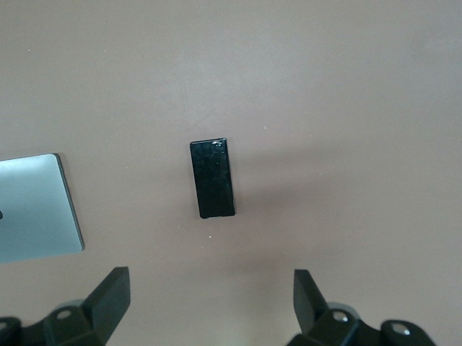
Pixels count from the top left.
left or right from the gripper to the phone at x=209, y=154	left
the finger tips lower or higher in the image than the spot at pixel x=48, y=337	higher
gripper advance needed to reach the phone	39.2 cm
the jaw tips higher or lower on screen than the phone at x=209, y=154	lower
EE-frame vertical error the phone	up: 5.3 cm
